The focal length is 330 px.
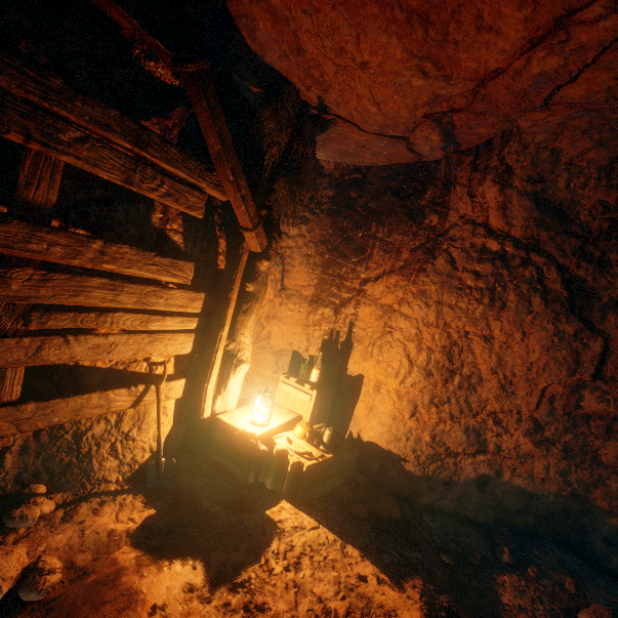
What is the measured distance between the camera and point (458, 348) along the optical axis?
4.39 metres

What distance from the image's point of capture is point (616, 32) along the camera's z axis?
2084mm

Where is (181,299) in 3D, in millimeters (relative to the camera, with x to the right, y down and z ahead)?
(-1350, -96, 3473)

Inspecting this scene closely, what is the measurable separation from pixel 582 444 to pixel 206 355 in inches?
184

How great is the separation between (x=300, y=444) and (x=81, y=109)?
3.72m

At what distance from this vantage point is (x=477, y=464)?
4309 millimetres

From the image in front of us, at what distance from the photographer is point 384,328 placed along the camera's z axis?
4880mm

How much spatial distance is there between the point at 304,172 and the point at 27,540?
14.6 ft

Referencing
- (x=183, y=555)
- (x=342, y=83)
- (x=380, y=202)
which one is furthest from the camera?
(x=380, y=202)

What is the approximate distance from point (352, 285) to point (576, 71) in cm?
347

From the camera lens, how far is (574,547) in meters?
4.12

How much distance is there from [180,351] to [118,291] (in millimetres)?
1030

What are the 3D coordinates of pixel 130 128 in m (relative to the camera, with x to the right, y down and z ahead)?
(-1.41, -1.42, 2.60)

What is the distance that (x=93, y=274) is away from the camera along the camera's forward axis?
3.09 metres

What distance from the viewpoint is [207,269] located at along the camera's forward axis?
3898 mm

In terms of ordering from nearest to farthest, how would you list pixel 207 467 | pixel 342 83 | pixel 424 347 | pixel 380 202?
pixel 342 83 → pixel 207 467 → pixel 424 347 → pixel 380 202

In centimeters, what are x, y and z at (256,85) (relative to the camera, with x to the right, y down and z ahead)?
(-61, -261, 387)

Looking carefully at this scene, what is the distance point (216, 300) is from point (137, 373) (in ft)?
3.77

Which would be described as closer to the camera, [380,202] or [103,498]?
[103,498]

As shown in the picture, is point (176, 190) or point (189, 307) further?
point (189, 307)

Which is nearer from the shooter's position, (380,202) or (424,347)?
(424,347)

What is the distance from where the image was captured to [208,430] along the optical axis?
170 inches

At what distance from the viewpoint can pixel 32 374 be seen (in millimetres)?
2884
